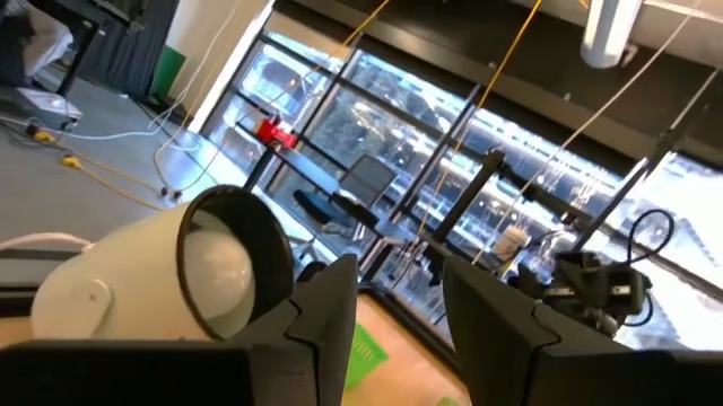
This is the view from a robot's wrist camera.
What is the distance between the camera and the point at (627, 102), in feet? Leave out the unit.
9.1

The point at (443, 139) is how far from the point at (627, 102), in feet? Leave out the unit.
4.9

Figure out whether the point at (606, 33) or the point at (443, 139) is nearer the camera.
point at (606, 33)

